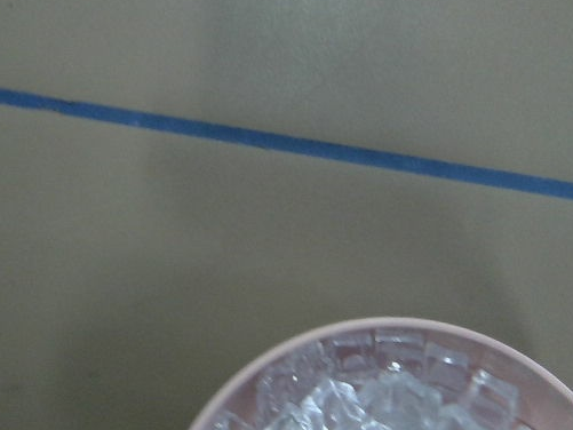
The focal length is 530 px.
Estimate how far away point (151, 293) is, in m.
0.322
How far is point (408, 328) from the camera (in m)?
0.226
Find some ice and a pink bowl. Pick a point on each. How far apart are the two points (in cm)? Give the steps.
Ice: pixel (447, 365), depth ≈ 26.0 cm
Pink bowl: pixel (551, 409), depth ≈ 24.0 cm
Offset in the image plane ≈ 4.2 cm
Depth offset = 26.0 - 24.0 = 2.0 cm
Distance = sqrt(offset in the image plane^2 + depth offset^2) = sqrt(4.2^2 + 2.0^2) = 4.7 cm
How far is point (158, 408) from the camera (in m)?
0.317
